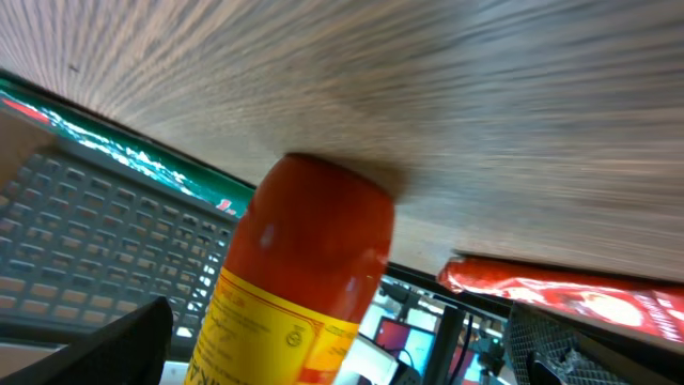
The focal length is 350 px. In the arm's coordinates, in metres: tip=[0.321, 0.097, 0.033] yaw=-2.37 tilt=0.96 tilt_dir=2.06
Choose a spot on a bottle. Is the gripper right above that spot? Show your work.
Bottle: pixel (305, 263)
Spot straight below the gripper: (397, 165)
Gap right in the picture: about -0.015 m
Gap up in the picture: about -0.017 m
Picture right, in the arm's axes = (cos(yaw), sin(yaw)) = (cos(-2.37), sin(-2.37)) = (-0.717, -0.697)
Picture up, in the arm's axes = (-sin(yaw), cos(yaw)) = (0.697, -0.717)
Move = gap right * picture right + gap up * picture up = -0.015 * (-0.717, -0.697) + (-0.017) * (0.697, -0.717) = (-0.001, 0.023) m
New position = tip + move = (0.321, 0.097) + (-0.001, 0.023) = (0.320, 0.120) m
Length of the move = sqrt((-0.001)^2 + 0.023^2) = 0.023 m
Lined up (within 0.02 m)? 0.023 >= 0.02, so no
